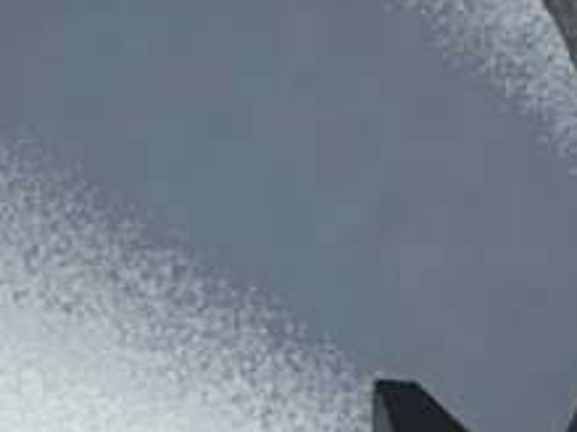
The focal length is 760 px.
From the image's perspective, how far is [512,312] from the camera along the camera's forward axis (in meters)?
0.222

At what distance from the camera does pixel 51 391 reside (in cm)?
22.5

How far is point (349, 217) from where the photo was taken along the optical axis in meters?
0.221

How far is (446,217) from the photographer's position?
0.718 ft

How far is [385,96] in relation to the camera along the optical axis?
0.694 feet

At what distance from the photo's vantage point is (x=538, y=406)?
22.6cm

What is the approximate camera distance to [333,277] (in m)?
0.224
